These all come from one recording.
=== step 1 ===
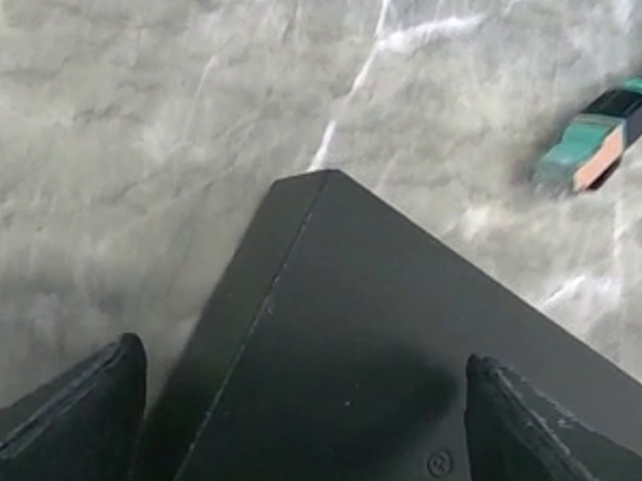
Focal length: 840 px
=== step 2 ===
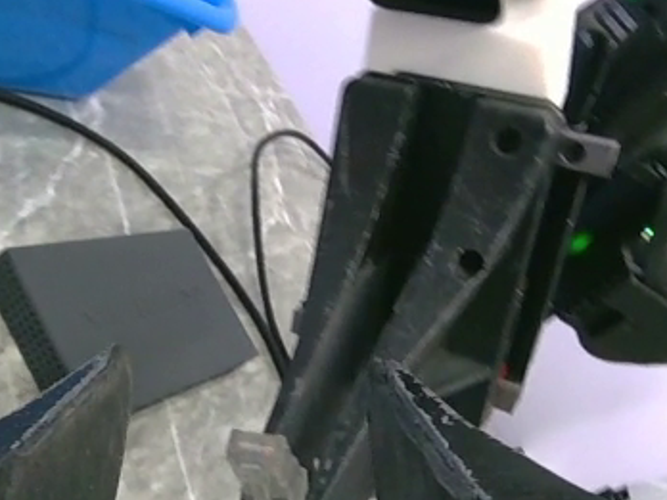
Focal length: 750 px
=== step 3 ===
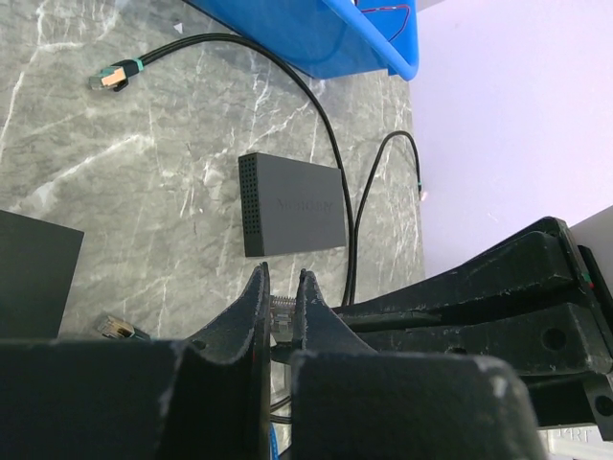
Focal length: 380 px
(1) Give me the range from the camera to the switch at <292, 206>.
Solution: 39.5 centimetres
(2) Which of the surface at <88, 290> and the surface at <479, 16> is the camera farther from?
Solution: the surface at <479, 16>
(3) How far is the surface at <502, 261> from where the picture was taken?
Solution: 14.5 centimetres
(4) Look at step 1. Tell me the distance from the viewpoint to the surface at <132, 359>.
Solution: 14.3 centimetres
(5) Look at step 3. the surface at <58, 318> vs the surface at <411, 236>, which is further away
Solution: the surface at <411, 236>
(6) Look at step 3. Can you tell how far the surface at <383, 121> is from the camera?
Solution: 67.9 centimetres
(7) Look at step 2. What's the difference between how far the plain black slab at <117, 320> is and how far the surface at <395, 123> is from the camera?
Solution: 19.1 centimetres
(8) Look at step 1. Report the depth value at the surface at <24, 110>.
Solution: 14.7 centimetres
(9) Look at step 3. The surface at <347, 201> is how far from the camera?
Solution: 54.1 centimetres
